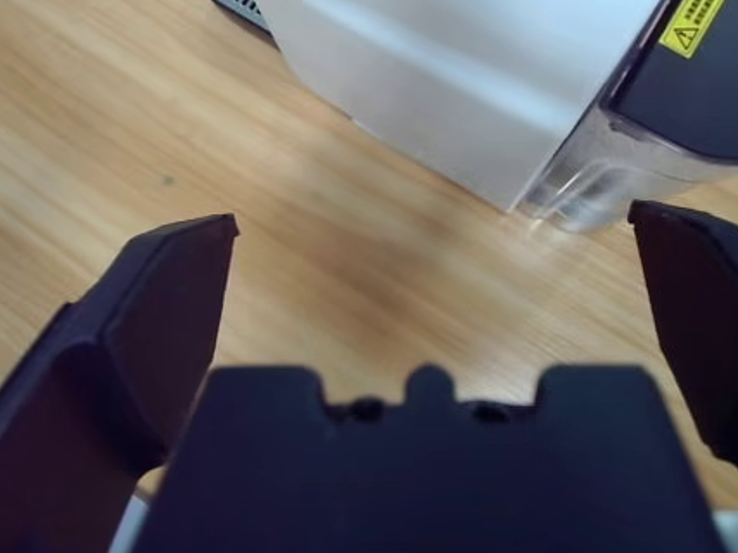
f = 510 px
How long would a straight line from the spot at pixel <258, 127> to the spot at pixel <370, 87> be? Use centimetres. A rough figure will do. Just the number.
11
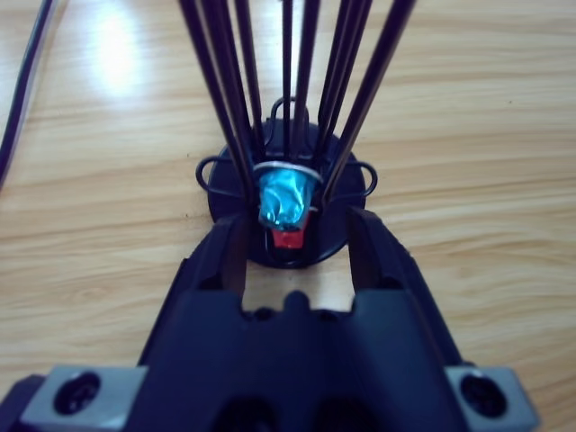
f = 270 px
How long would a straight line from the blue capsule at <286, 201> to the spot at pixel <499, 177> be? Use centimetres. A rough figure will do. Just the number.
19
